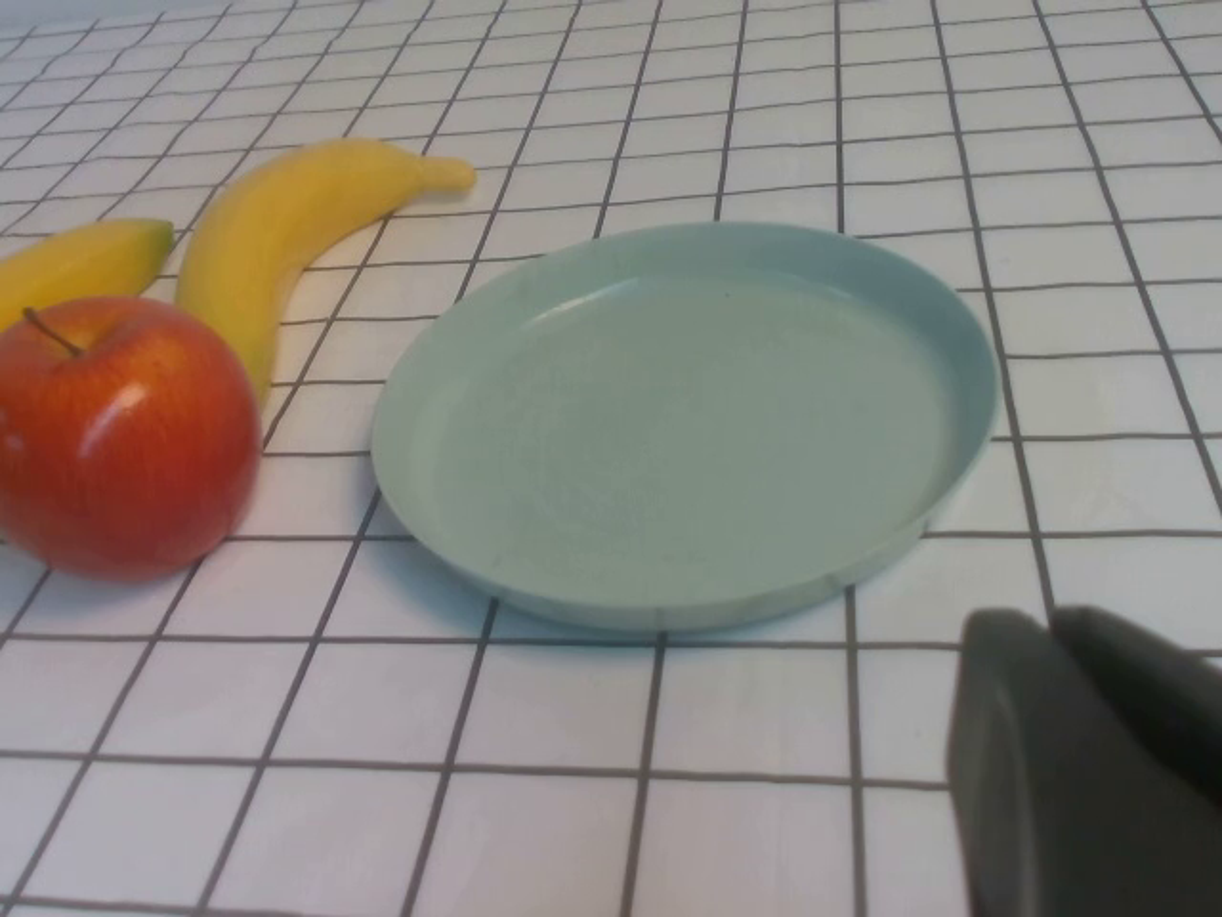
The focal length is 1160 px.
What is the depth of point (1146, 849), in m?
0.074
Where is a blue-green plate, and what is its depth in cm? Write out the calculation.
Position in the image: (688, 430)
Opposite edges: (378, 483), (996, 371)
Size in the image = √((996 - 378)² + (483 - 371)²) = 628 px
Physical size ≈ 18.8 cm
Depth = focal length · physical size / size in the image = 1160 · 18.8 / 628 = 34.7 cm
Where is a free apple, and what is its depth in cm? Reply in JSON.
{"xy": [121, 436], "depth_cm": 30.5}
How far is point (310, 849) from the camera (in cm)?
27.1
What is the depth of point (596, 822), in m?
0.266
